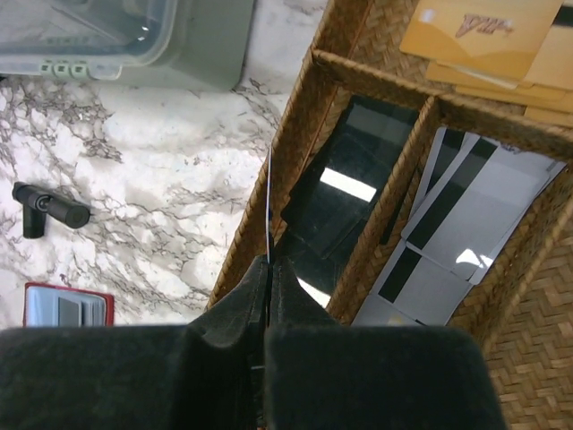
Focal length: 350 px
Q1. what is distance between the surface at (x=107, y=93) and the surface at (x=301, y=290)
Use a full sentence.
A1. A straight line from the surface at (x=107, y=93) to the surface at (x=301, y=290) would be 394 mm long.

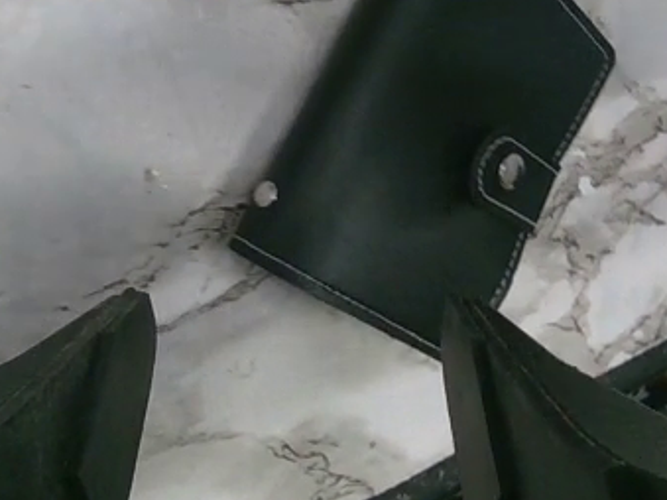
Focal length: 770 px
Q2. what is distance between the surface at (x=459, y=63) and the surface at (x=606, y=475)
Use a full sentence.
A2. A straight line from the surface at (x=459, y=63) to the surface at (x=606, y=475) would be 144 mm long.

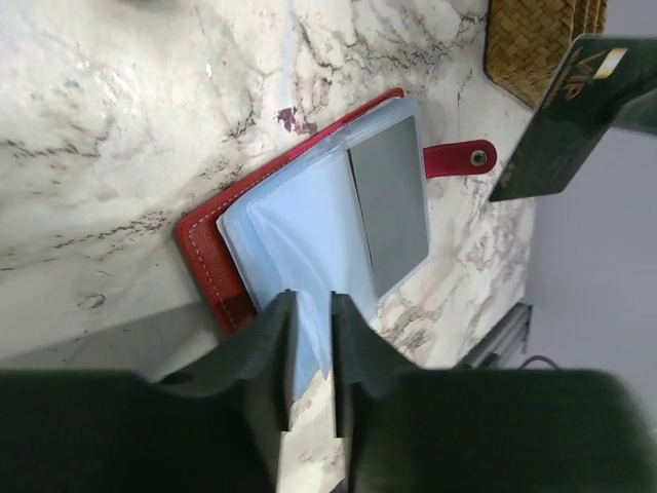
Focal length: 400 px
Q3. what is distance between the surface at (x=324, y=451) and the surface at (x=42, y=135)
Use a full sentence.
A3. A straight line from the surface at (x=324, y=451) to the surface at (x=42, y=135) would be 205 mm long.

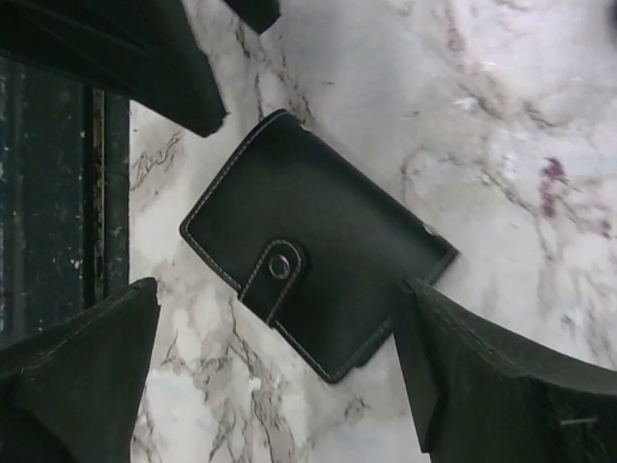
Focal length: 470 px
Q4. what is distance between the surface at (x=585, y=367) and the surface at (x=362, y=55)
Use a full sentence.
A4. A straight line from the surface at (x=585, y=367) to the surface at (x=362, y=55) would be 179 mm long.

